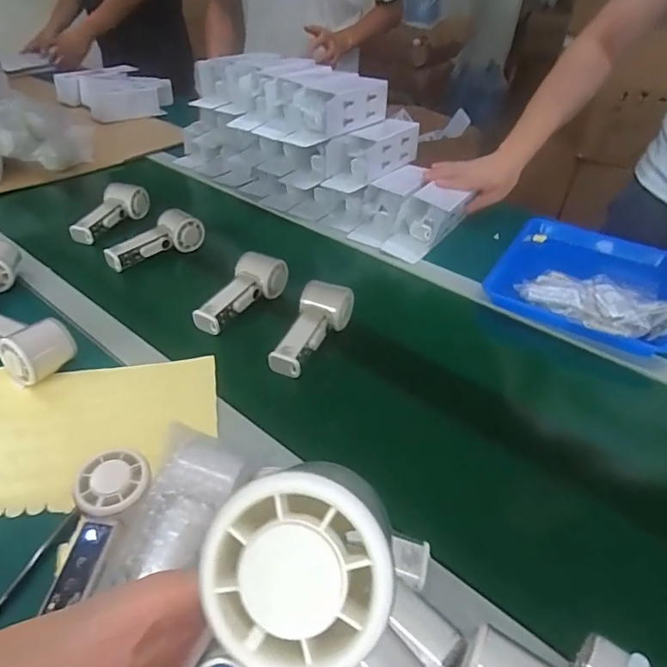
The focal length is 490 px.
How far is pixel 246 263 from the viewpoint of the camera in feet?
2.25

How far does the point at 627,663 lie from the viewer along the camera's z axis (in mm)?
318

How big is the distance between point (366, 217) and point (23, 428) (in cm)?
64.0

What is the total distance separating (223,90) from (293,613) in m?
1.11

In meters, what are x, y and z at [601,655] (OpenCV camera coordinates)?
(0.170, 0.205, 0.326)

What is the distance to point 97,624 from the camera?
18.0 centimetres

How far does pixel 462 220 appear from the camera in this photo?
0.93m

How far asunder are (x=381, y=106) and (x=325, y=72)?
15.6cm

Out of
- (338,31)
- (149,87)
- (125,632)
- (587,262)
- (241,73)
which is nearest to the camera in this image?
(125,632)

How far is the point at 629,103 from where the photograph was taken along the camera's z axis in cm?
214.3

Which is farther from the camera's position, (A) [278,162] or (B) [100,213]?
(A) [278,162]

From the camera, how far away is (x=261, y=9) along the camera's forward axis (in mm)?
1272

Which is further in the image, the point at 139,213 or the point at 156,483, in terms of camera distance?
the point at 139,213

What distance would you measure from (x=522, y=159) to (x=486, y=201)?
0.10 m

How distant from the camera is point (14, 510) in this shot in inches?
16.57

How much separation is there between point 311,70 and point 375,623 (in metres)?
1.07

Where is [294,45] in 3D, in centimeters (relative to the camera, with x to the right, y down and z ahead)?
(-10.7, -78.5, 132.7)

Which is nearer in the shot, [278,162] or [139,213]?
[139,213]

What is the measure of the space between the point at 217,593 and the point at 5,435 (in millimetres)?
446

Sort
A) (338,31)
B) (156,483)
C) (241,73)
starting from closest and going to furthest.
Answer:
(156,483), (241,73), (338,31)

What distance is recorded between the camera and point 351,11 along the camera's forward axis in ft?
3.99

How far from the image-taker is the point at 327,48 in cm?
113.9

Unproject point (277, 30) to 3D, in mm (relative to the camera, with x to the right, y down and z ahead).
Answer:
(-152, -815, 1309)
